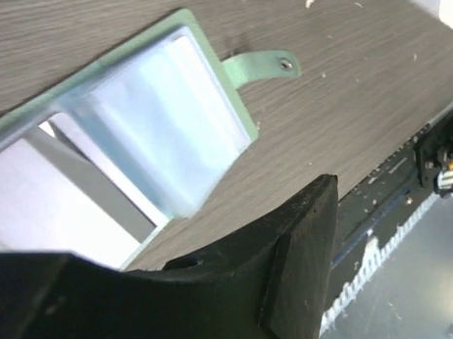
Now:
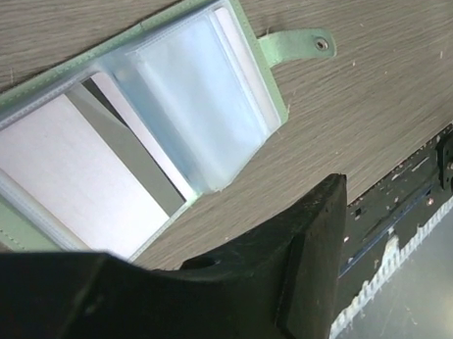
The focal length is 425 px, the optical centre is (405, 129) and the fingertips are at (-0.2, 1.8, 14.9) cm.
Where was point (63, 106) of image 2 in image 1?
[22, 150]
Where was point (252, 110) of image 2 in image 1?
[218, 133]
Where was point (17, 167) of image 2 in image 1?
out of view
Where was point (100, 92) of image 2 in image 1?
[60, 132]
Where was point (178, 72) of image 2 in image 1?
[138, 105]
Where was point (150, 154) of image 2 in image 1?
[116, 186]
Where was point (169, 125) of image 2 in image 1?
[132, 159]
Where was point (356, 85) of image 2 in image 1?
[327, 96]
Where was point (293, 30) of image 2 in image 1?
[257, 52]
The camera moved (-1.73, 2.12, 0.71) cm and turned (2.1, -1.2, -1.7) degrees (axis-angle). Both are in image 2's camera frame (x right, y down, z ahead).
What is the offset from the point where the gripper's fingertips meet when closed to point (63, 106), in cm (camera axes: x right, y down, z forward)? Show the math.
In image 1: (22, 150)
Lens distortion: small
Without the rotation = (22, 150) rotated by (-2.1, 1.2, 1.7) degrees = (36, 154)
Parallax in y = 154 - 106 = 48 px
Pixels from centre = 154 - 129 = 25 px
Depth = (focal length × move down - pixels from centre × move ahead) / parallax = (425 × 2.12 - 25 × 0.71) / 48 = (901 - 17.75) / 48 = 883.25 / 48 = 18.4 cm
Right of the camera ≈ -15.1 cm
Down from the camera ≈ -1.0 cm
From the fingertips = (right, down, depth) - fingertips = (-15.1, -1.0, 18.4) - (-0.2, 1.8, 14.9) = (-14.9, -2.8, 3.5) cm
Between the fingers? no
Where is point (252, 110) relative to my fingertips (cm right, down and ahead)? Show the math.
In image 1: (218, 133)
Lens distortion: small
Without the rotation = (218, 133) rotated by (-2.1, 1.2, 1.7) degrees = (228, 143)
Parallax in y = 143 - 110 = 33 px
Pixels from centre = 143 - 129 = 14 px
Depth = (focal length × move down - pixels from centre × move ahead) / parallax = (425 × 2.12 - 14 × 0.71) / 33 = (901 - 9.94) / 33 = 891.06 / 33 = 27.0 cm
Right of the camera = (x - centre x) × depth / focal length = (252 - 405) × 27.0 / 425 = -9.7 cm
Down from the camera = (y - centre y) × depth / focal length = (110 - 129) × 27.0 / 425 = -1.2 cm
From the fingertips = (right, down, depth) - fingertips = (-9.7, -1.2, 27.0) - (-0.2, 1.8, 14.9) = (-9.5, -3.0, 12.1) cm
Between the fingers? no
